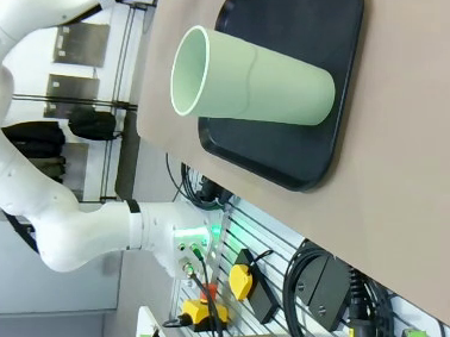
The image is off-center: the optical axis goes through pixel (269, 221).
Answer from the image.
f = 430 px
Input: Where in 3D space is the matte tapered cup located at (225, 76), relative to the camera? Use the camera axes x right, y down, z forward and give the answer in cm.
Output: (-3.9, -13.1, 36.6)
